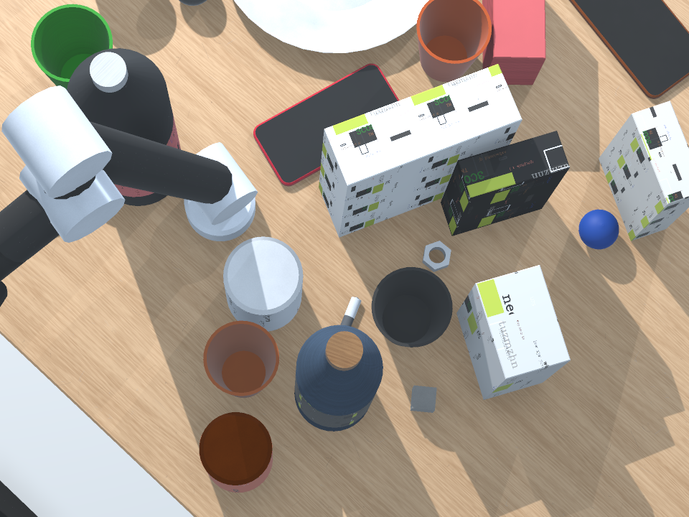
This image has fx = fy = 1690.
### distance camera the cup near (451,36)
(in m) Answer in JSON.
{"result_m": 1.73}

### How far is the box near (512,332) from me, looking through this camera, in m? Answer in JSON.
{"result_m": 1.51}

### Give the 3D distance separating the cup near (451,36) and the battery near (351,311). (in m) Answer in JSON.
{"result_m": 0.30}

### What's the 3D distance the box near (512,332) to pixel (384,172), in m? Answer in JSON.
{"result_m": 0.18}

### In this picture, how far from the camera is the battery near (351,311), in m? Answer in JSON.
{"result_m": 1.66}

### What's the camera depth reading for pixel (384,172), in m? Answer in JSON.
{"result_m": 1.48}

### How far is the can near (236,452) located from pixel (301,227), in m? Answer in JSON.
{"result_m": 0.27}

